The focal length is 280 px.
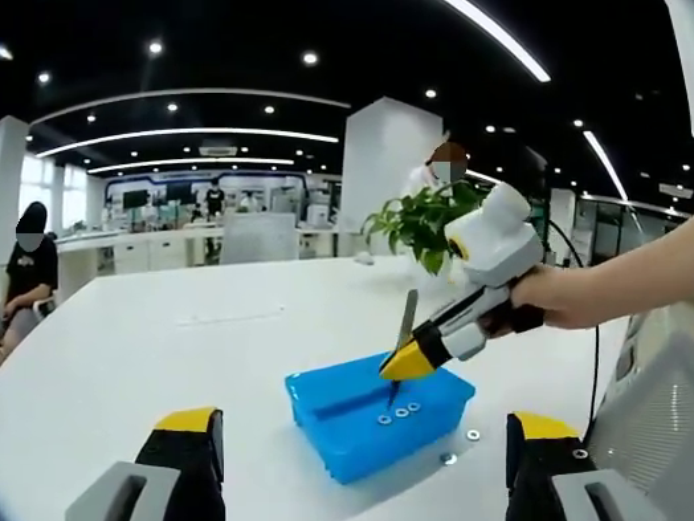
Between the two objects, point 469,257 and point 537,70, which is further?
point 537,70

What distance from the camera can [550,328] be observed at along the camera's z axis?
1.698 feet

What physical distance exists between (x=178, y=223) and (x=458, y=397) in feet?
17.651

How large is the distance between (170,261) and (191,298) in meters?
1.993

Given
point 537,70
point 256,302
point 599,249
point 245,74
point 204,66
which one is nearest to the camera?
point 256,302

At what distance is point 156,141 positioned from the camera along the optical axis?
4.104 metres

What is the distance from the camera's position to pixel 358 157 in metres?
3.493

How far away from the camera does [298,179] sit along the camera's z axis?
16.603ft

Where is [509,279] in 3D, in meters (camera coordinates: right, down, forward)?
(0.129, 0.013, 0.196)

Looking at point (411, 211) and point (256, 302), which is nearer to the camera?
point (256, 302)

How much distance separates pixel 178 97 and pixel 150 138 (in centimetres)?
163.6

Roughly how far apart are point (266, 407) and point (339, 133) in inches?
204.45

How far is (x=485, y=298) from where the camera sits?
0.686ft

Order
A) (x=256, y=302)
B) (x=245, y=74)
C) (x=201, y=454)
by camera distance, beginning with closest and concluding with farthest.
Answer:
(x=201, y=454) < (x=256, y=302) < (x=245, y=74)

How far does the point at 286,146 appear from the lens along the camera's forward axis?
4.894 m

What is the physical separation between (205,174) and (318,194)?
7.387 feet

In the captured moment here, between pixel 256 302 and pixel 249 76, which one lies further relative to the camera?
pixel 249 76

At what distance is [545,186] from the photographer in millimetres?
1543

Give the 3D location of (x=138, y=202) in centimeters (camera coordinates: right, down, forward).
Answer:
(-380.5, -111.4, 396.3)

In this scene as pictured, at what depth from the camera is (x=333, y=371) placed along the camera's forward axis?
0.289 metres

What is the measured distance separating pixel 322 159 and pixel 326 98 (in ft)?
5.380

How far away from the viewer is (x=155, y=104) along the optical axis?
290.2cm

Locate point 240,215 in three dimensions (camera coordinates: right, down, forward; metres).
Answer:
(-0.661, -0.283, 1.629)
